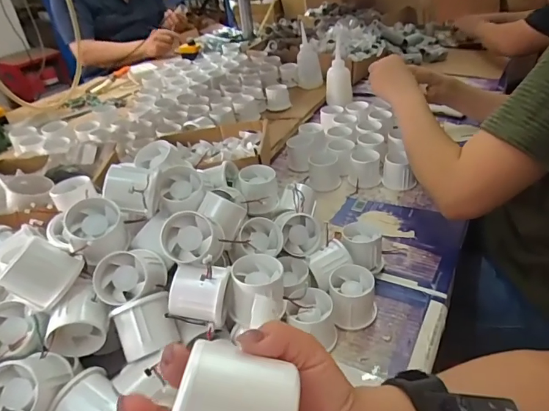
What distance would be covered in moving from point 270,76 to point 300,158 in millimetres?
458

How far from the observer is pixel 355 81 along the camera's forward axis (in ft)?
3.733

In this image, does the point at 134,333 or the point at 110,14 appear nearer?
the point at 134,333

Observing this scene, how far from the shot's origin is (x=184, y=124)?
2.982 feet

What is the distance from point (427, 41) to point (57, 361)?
1.334 m

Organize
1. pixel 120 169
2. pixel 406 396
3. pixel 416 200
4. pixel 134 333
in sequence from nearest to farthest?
pixel 406 396 < pixel 134 333 < pixel 120 169 < pixel 416 200

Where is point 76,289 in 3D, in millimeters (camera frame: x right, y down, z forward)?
(-191, 81, 437)

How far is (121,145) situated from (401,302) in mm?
570

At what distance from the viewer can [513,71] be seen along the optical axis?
1124 millimetres

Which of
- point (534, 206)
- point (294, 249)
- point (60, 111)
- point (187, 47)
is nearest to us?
point (294, 249)

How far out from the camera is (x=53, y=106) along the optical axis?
1.232 metres

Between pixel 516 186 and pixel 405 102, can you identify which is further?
pixel 405 102

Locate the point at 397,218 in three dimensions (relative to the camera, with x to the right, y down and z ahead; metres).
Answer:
(0.190, 0.020, 0.644)

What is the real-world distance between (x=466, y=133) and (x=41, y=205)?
2.534 ft

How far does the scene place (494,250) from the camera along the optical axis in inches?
26.99

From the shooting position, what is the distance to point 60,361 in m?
0.414

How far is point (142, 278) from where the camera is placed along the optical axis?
43.4 cm

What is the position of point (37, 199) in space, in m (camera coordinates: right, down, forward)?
(-0.336, -0.010, 0.641)

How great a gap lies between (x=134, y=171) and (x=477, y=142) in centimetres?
40.1

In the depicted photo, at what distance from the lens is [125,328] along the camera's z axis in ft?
1.377

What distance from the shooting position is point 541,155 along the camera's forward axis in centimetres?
46.5

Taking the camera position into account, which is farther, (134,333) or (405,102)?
(405,102)

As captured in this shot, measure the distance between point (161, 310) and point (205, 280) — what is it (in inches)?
2.11
